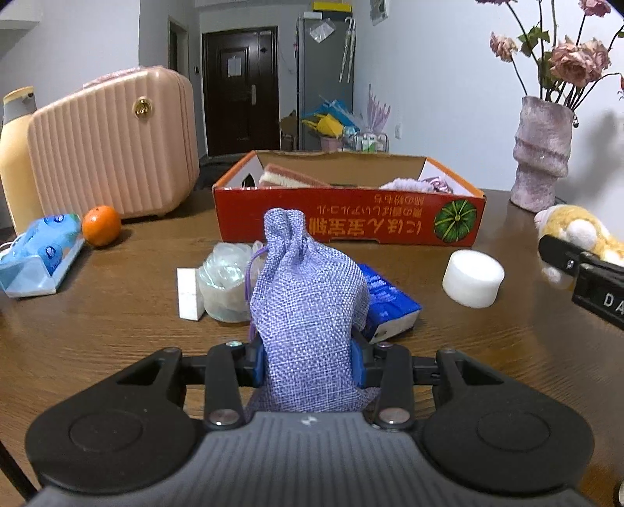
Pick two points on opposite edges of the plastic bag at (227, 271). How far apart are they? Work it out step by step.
Real span ≈ 6.3 cm
Endpoints: (219, 320), (232, 243)
Span in pixels = √((232 - 219)² + (320 - 243)²) = 78 px
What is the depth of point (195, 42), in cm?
316.2
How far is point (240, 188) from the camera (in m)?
0.309
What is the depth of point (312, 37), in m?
2.235
